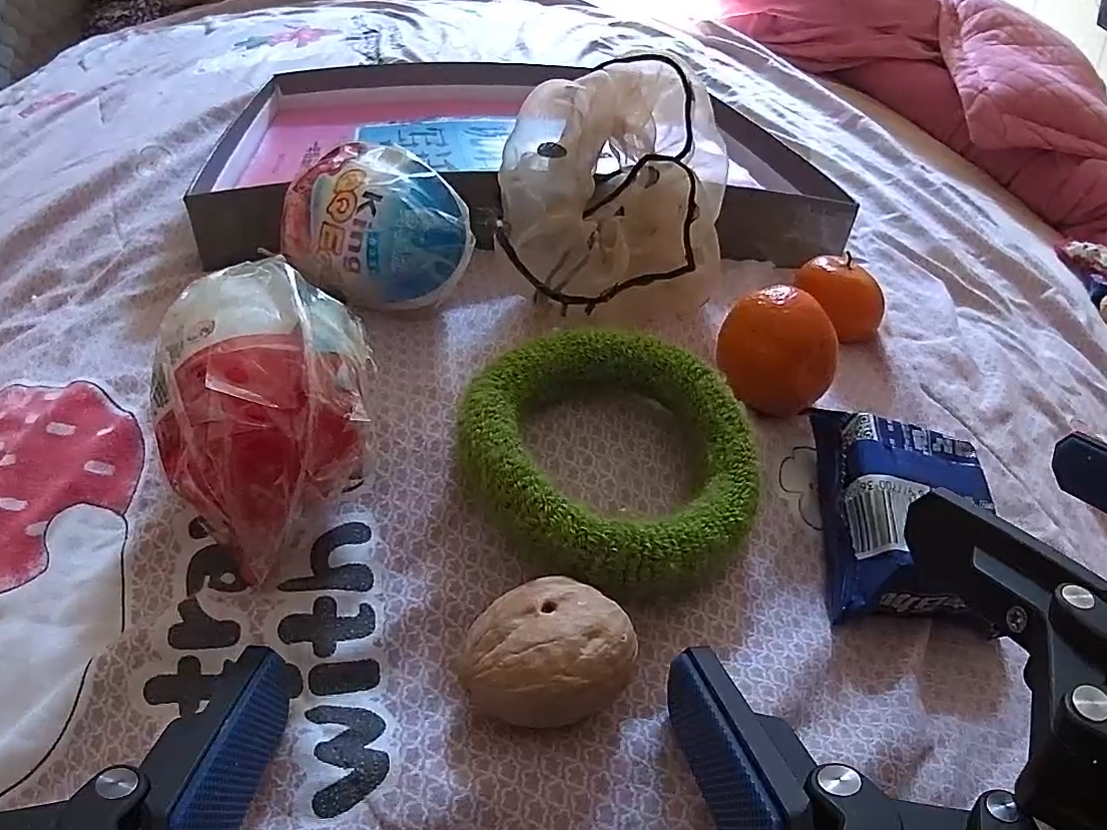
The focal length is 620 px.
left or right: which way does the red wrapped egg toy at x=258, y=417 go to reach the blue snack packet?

Right

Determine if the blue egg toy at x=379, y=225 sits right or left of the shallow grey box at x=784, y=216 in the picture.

Left

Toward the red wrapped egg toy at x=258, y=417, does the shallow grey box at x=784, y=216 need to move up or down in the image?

Down

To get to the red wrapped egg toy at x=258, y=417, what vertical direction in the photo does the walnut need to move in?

Up

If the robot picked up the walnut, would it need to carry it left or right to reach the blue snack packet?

Right

